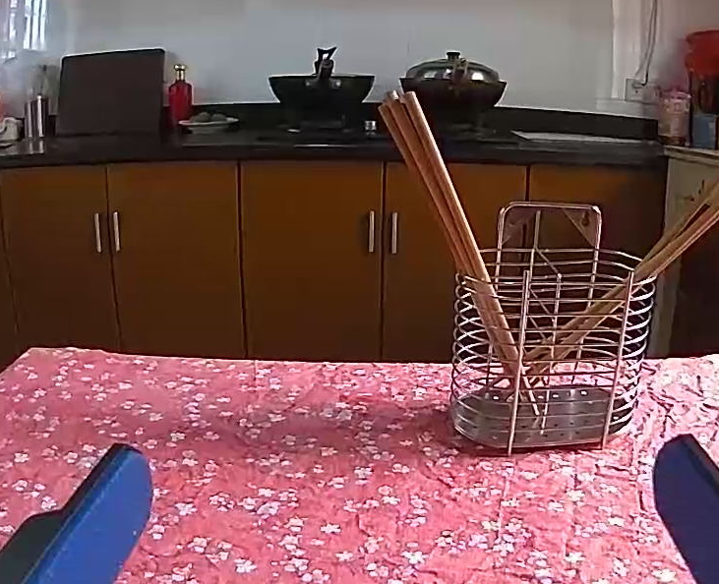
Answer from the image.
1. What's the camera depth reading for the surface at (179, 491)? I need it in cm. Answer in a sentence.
It's 37 cm away.
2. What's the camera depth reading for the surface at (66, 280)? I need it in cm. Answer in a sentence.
It's 164 cm away.
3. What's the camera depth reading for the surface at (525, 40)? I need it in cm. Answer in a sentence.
It's 195 cm away.
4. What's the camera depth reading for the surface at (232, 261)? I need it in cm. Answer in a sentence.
It's 162 cm away.
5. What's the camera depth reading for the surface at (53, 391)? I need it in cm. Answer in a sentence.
It's 48 cm away.
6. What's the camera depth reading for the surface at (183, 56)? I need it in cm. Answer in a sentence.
It's 199 cm away.
